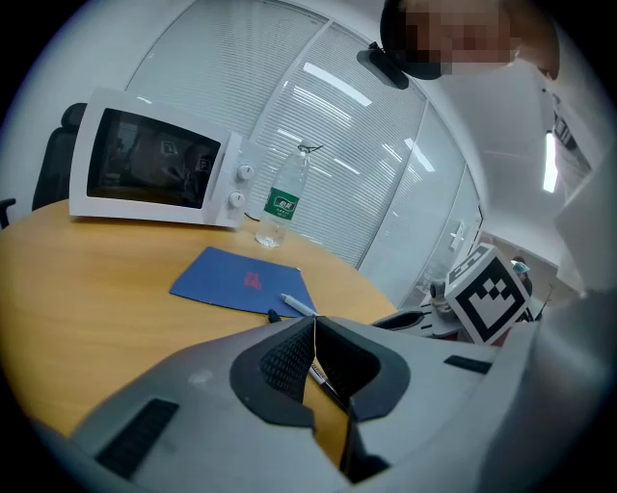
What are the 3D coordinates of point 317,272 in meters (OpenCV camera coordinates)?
(0.018, 0.069, 0.383)

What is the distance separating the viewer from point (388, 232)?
1191 mm

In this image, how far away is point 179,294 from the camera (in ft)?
0.46

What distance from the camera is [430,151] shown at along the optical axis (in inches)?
40.03

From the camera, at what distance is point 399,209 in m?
1.14

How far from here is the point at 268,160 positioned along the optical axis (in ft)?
2.44

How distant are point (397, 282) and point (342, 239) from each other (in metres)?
0.99

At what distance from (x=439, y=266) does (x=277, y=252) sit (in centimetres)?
236.5

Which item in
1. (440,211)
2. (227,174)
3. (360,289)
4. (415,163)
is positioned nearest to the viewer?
(227,174)

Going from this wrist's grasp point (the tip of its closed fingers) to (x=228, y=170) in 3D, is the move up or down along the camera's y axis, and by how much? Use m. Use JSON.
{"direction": "up", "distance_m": 0.230}

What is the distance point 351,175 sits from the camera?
0.93 metres

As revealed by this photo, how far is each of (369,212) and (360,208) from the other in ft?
0.33

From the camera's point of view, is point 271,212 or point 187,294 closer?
point 187,294

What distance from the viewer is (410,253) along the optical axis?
1.39 metres

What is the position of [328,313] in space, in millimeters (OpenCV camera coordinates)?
(29, 115, 233)

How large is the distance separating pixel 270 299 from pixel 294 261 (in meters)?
0.18

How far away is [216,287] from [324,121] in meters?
1.03

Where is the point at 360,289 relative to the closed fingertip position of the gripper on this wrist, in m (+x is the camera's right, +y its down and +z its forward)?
(0.127, 0.066, 0.272)

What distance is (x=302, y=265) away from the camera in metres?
0.39

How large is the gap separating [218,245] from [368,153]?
108.5 cm

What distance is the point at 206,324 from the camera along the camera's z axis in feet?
0.42

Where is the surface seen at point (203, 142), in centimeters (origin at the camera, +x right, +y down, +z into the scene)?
(-22.9, -22.1, 23.0)

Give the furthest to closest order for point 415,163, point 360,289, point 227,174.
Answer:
point 415,163 > point 360,289 > point 227,174

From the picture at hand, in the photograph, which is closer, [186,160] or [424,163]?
[186,160]

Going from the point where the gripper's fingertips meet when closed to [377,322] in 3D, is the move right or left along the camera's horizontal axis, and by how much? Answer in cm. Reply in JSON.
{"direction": "right", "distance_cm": 8.6}

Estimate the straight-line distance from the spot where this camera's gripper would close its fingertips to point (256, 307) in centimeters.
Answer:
11.4

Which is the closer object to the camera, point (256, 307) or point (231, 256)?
point (256, 307)
